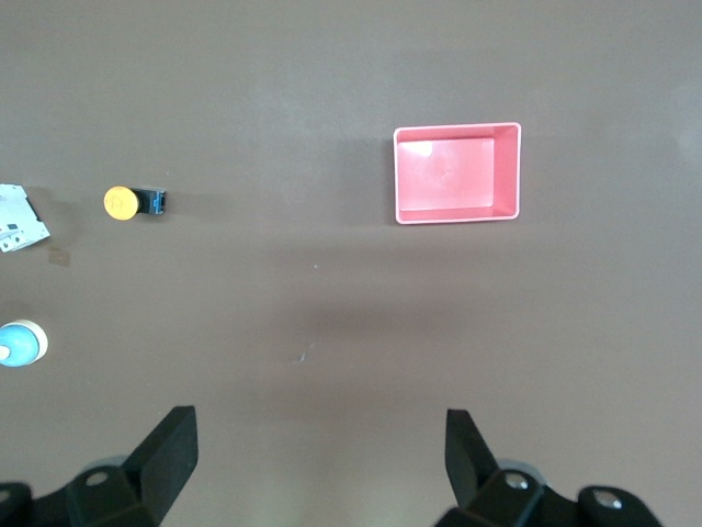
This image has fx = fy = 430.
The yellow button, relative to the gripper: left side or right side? left
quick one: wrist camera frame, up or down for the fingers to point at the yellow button up
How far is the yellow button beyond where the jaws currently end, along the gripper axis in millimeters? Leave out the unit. 341
